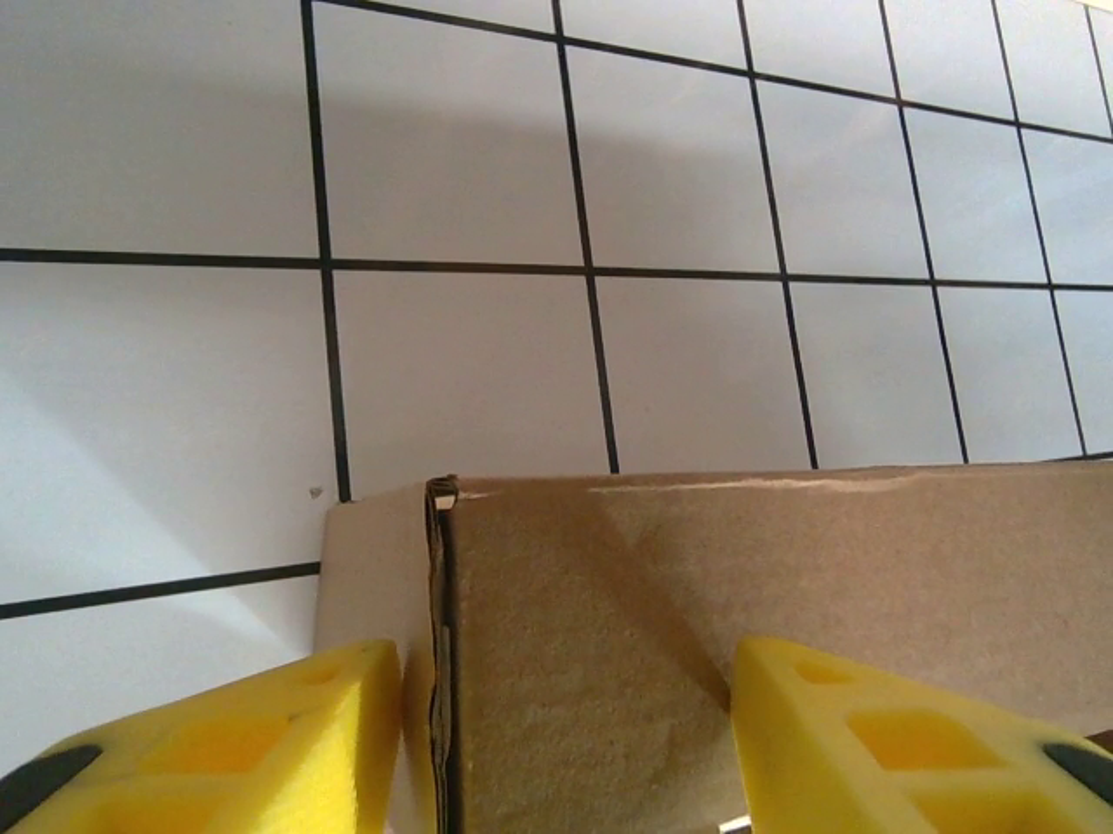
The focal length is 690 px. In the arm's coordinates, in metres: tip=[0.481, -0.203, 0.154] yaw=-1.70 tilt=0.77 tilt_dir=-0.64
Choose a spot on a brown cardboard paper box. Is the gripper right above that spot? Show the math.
Brown cardboard paper box: pixel (588, 603)
Where the gripper would land: (563, 671)
Gap right in the picture ≈ -0.002 m
Gap up in the picture ≈ 0.010 m
Picture right, in the arm's axes = (cos(yaw), sin(yaw)) = (cos(-1.70), sin(-1.70)) = (-0.129, -0.992)
Picture up, in the arm's axes = (-sin(yaw), cos(yaw)) = (0.992, -0.129)
Move = gap right * picture right + gap up * picture up = -0.002 * (-0.129, -0.992) + 0.010 * (0.992, -0.129) = (0.010, 0.001) m
Target = tip + move = (0.481, -0.203) + (0.010, 0.001) = (0.491, -0.202) m
Length of the move = sqrt(0.010^2 + 0.001^2) = 0.010 m
Lined up (within 0.02 m)? 0.010 < 0.02, so yes
